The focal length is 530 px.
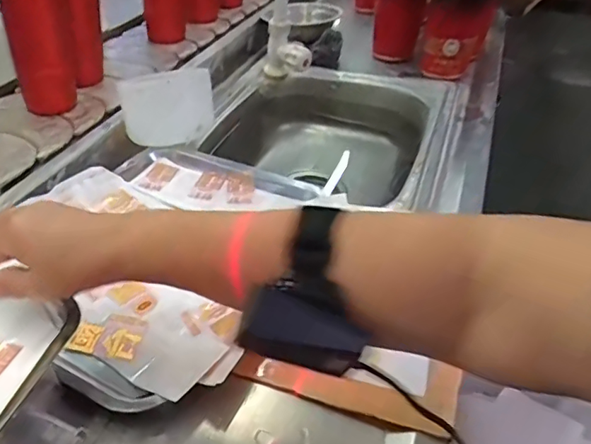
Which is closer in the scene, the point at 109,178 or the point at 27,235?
the point at 27,235

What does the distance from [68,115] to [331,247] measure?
585 millimetres

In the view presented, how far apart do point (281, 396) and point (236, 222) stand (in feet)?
0.51

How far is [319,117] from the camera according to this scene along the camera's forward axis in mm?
1052

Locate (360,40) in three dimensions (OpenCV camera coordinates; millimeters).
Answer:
(124, -361, 1131)

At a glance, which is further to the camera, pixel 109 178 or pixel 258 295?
pixel 109 178

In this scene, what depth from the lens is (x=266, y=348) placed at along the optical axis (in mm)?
284

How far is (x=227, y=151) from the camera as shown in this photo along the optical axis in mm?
1008

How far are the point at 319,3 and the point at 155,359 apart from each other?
3.256ft

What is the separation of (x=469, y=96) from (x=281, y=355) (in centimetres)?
74.8

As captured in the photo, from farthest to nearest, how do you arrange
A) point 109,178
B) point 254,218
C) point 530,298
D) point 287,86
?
point 287,86
point 109,178
point 254,218
point 530,298

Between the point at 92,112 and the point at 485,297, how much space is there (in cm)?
62.8

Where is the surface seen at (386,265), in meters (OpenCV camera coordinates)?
(0.049, 0.025, 0.303)

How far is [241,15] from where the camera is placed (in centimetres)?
121.0

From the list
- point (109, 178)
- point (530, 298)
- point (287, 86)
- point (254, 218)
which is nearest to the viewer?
point (530, 298)

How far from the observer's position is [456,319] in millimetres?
294

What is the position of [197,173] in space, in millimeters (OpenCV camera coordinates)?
(-123, -60, 663)

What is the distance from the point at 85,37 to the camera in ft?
2.61

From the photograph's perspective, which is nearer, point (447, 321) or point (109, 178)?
point (447, 321)

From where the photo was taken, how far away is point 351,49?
111.4 centimetres

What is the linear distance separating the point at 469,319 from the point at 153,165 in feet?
1.58

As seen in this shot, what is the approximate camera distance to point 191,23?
1070 millimetres

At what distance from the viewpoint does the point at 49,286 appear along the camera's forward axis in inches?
12.89
